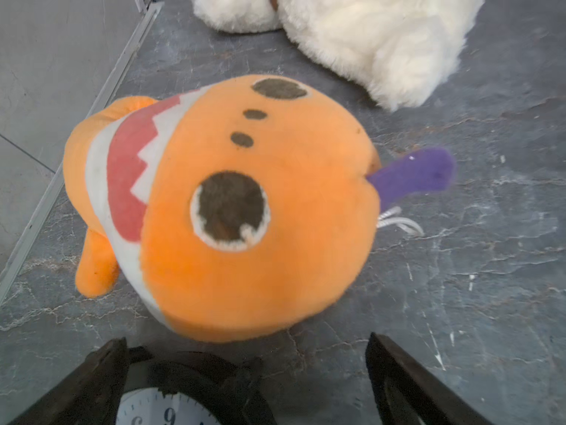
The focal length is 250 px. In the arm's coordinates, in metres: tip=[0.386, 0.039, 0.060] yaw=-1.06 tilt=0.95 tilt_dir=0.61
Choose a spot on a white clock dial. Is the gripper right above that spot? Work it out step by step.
White clock dial: at (168, 421)
Where the gripper would land: (260, 353)
Error right in the picture ≈ -0.035 m
Error up in the picture ≈ -0.023 m
Picture right, in the arm's axes = (cos(yaw), sin(yaw)) = (cos(-1.06), sin(-1.06)) = (0.489, -0.872)
Picture up, in the arm's axes = (-sin(yaw), cos(yaw)) = (0.872, 0.489)
Move = error right × picture right + error up × picture up = -0.035 × (0.489, -0.872) + (-0.023) × (0.872, 0.489) = (-0.037, 0.019) m
Target = tip + move = (0.386, 0.039) + (-0.037, 0.019) = (0.349, 0.058) m
Distance to move = √((-0.037)² + 0.019²) = 0.042 m
Lined up (within 0.02 m)? 0.042 ≥ 0.02, so no
